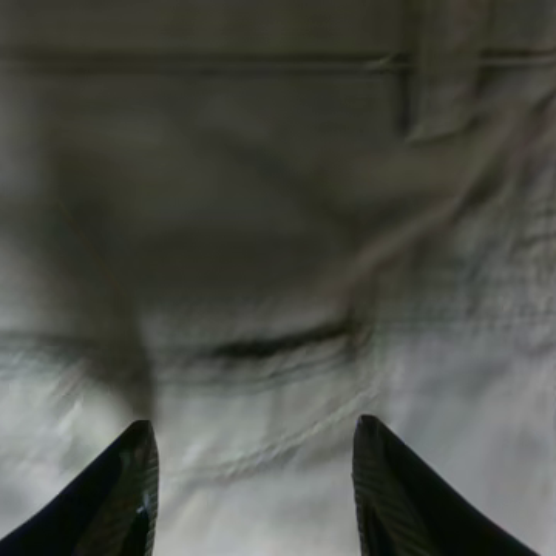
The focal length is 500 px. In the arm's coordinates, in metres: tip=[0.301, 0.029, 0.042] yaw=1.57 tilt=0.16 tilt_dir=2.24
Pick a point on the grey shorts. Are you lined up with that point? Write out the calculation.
Grey shorts: pixel (247, 221)
Going straight down, the gripper lands at: (229, 333)
Error right in the picture ~ 0.006 m
Error up in the picture ~ 0.033 m
Picture right, in the arm's axes = (cos(yaw), sin(yaw)) = (cos(1.57), sin(1.57)) = (0.001, 1.000)
Picture up, in the arm's axes = (-sin(yaw), cos(yaw)) = (-1.000, 0.001)
Move = error right * picture right + error up * picture up = 0.006 * (0.001, 1.000) + 0.033 * (-1.000, 0.001) = (-0.033, 0.006) m
Goal = tip + move = (0.301, 0.029) + (-0.033, 0.006) = (0.268, 0.035) m
Distance to move = sqrt((-0.033)**2 + 0.006**2) = 0.034 m
Lined up (within 0.02 m)? 0.034 >= 0.02, so no
